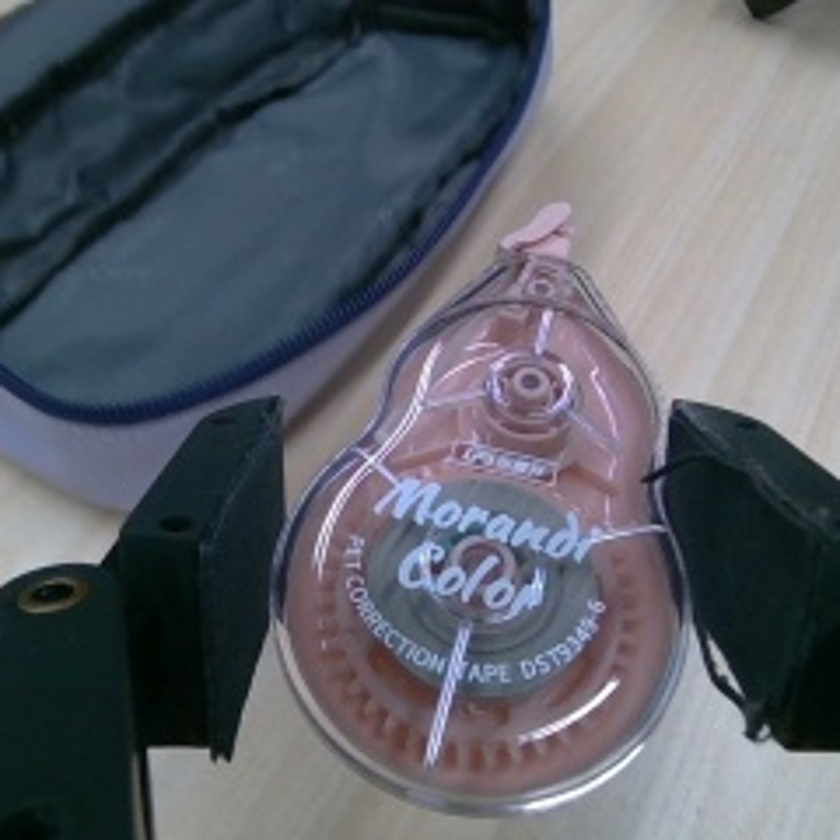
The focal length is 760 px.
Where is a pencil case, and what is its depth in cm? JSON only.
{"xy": [152, 187], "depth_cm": 25.4}
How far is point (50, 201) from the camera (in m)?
0.236
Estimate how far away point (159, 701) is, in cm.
7.4
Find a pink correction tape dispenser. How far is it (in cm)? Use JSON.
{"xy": [481, 603], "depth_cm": 8.4}
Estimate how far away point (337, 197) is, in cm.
25.1
